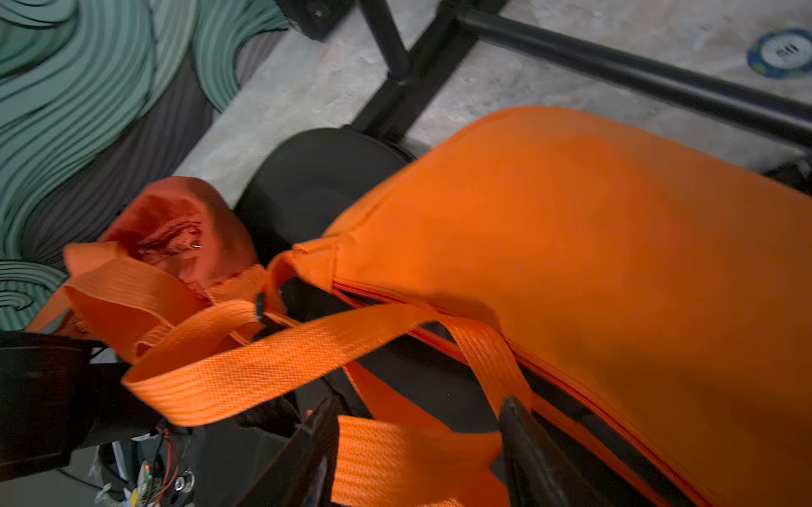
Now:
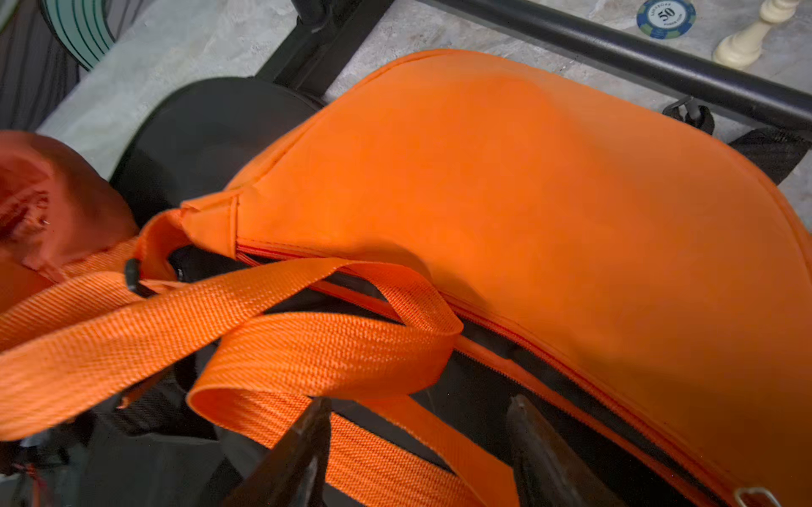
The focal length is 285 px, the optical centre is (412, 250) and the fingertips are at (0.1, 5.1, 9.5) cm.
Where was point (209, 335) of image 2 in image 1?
[316, 372]
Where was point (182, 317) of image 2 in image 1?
[297, 352]
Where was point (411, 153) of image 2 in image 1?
[489, 214]
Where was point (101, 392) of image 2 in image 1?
[240, 405]
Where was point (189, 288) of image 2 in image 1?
[302, 327]
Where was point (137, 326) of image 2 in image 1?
[264, 356]
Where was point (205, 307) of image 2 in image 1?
[314, 346]
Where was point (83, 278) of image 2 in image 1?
[224, 304]
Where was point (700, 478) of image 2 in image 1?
out of view
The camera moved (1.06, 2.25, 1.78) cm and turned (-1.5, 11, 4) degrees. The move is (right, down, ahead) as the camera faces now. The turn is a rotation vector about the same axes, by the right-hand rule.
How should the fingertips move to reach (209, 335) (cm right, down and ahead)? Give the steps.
In image 1: (316, 372)
Lens distortion: small
Without the rotation = (316, 372) rotated by (1.5, -11, -4) degrees = (261, 382)
Shift in x = 261 - 209 = 52 px
Pixels from centre = 261 - 412 = -151 px
Depth = (focal length * move right - pixels from centre * move ahead) / shift = (285 * 1.06 - (-151) * 1.78) / 52 = (302.1 - (-268.78)) / 52 = 570.88 / 52 = 11.0 cm
Right of the camera ~ -7.9 cm
Down from the camera ~ 3.1 cm
Offset = (right, down, depth) - fingertips = (-7.9, 3.1, 11.0) - (0.1, 5.1, 9.5) = (-8.0, -2.0, 1.5) cm
Between the fingers? no
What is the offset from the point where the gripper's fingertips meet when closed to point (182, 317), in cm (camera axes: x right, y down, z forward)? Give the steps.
In image 1: (297, 352)
Lens distortion: small
Without the rotation = (297, 352) rotated by (1.5, -11, -4) degrees = (237, 364)
Shift in x = 237 - 182 = 55 px
Pixels from centre = 237 - 412 = -175 px
Depth = (focal length * move right - pixels from centre * move ahead) / shift = (285 * 1.06 - (-175) * 1.78) / 55 = (302.1 - (-311.5)) / 55 = 613.6 / 55 = 11.2 cm
Right of the camera = (x - centre x) * depth / focal length = (182 - 412) * 11.2 / 285 = -9.0 cm
Down from the camera = (y - centre y) * depth / focal length = (317 - 250) * 11.2 / 285 = 2.6 cm
Offset = (right, down, depth) - fingertips = (-9.0, 2.6, 11.2) - (0.1, 5.1, 9.5) = (-9.1, -2.5, 1.7) cm
Between the fingers? no
